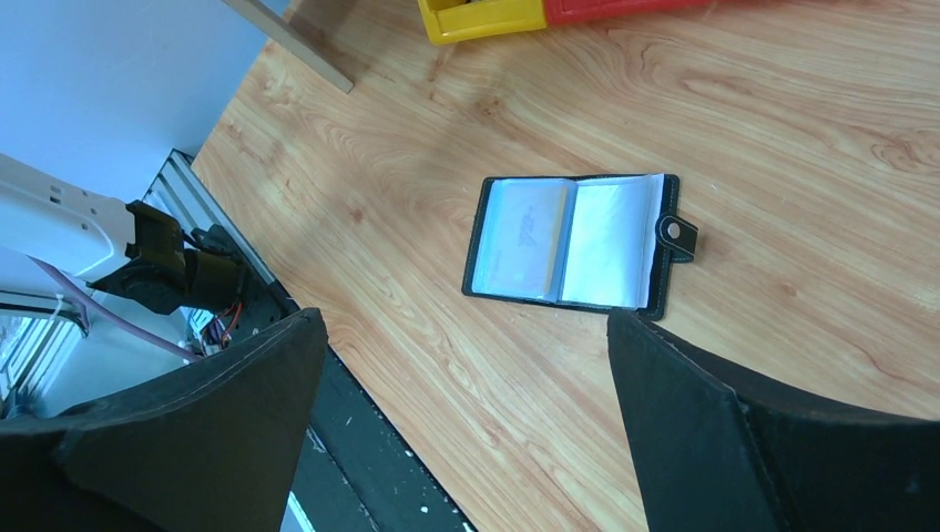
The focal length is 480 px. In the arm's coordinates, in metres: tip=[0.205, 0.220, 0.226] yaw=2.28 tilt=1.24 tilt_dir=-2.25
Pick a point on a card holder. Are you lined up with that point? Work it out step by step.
Card holder: at (676, 233)
Spot straight below the gripper: (609, 373)
Gap right in the picture ≈ 0.059 m
Gap up in the picture ≈ 0.079 m
Picture right, in the arm's axes = (cos(yaw), sin(yaw)) = (cos(2.28), sin(2.28)) = (-0.651, 0.759)
Picture up, in the arm's axes = (-sin(yaw), cos(yaw)) = (-0.759, -0.651)
Move = gap right × picture right + gap up × picture up = 0.059 × (-0.651, 0.759) + 0.079 × (-0.759, -0.651) = (-0.098, -0.007) m
Target = tip + move = (0.205, 0.220) + (-0.098, -0.007) = (0.107, 0.213) m
Distance to move = √((-0.098)² + (-0.007)²) = 0.098 m
Lined up (within 0.02 m)? 0.098 ≥ 0.02, so no
